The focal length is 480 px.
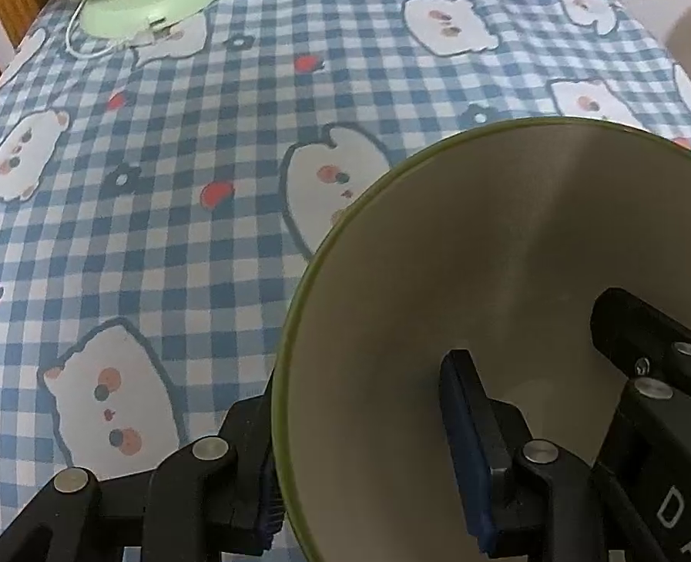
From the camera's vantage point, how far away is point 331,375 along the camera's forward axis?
95 millimetres

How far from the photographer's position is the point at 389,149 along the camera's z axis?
311 millimetres

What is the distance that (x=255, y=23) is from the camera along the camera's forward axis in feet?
1.245

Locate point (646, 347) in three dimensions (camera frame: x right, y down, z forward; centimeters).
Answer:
(7.2, 1.8, 9.7)

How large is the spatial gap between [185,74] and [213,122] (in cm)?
7.1

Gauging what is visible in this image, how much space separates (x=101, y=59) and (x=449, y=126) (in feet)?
1.052

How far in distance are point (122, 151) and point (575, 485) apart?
342 millimetres

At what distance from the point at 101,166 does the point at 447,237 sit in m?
0.289

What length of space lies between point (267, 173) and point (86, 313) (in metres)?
0.147

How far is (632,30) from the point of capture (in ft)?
1.240

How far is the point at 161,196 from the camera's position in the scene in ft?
0.963

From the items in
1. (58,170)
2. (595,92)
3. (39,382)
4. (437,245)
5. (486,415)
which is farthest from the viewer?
(595,92)

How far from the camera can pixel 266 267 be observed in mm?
270

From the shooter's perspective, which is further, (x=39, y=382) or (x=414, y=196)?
(x=39, y=382)

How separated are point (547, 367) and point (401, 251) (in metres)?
0.063

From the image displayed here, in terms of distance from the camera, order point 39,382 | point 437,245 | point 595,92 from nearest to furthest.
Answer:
point 437,245 → point 39,382 → point 595,92

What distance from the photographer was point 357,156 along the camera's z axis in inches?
12.10

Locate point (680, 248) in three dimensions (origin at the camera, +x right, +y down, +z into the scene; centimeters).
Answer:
(9.0, -0.7, 10.4)

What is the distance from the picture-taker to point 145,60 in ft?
1.171

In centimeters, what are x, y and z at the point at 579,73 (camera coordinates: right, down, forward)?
(20.7, -18.0, 35.2)

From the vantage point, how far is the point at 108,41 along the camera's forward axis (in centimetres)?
37.6

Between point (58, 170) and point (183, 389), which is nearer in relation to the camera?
point (183, 389)

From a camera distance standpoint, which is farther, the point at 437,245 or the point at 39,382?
the point at 39,382
